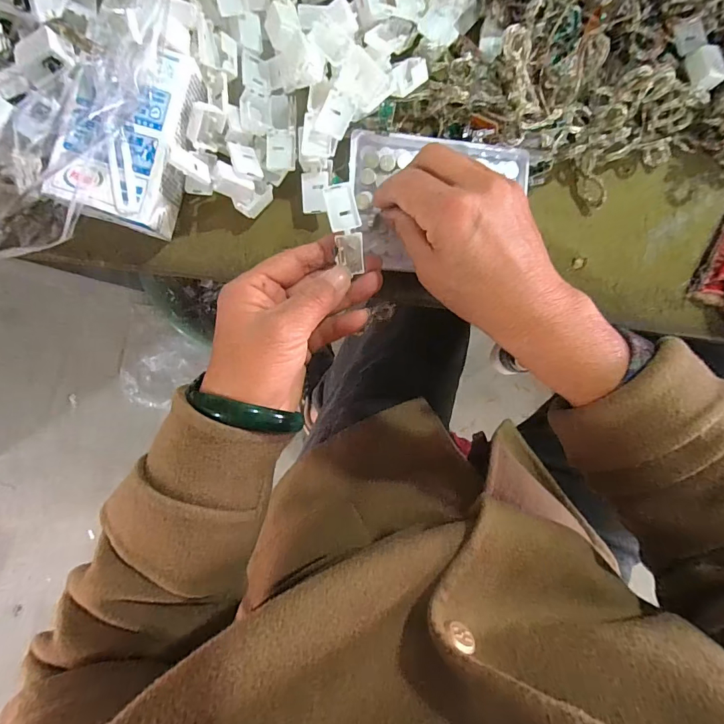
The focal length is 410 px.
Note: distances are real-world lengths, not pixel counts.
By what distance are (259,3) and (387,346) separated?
31.2 cm

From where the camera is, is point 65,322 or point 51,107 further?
point 65,322

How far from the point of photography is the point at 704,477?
22.0 centimetres

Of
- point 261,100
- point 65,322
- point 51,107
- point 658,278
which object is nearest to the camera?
point 51,107

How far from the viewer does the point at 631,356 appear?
234 millimetres

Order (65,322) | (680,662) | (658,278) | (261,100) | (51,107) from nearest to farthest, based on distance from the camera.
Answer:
1. (680,662)
2. (51,107)
3. (261,100)
4. (658,278)
5. (65,322)

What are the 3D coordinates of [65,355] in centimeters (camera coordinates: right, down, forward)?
(-67.9, -1.5, 94.2)

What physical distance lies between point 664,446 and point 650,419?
0.057 feet

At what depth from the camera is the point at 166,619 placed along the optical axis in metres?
0.247

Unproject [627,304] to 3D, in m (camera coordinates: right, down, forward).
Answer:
(0.210, -0.046, 0.325)

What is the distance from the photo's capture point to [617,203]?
32.2 centimetres

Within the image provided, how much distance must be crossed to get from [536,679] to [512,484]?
19.3 centimetres

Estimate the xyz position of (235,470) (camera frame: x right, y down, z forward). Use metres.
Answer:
(-0.073, 0.063, 0.239)

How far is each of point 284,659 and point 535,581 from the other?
0.143 m

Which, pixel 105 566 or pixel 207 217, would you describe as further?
pixel 207 217

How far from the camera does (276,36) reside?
0.879ft

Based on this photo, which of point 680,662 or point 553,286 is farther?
point 553,286

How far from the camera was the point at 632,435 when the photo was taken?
0.226 m

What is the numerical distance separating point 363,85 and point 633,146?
0.206 m

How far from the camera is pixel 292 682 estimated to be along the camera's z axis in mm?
173

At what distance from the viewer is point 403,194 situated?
0.784 feet

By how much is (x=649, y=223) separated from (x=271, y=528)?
16.58 inches

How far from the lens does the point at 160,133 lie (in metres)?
0.251
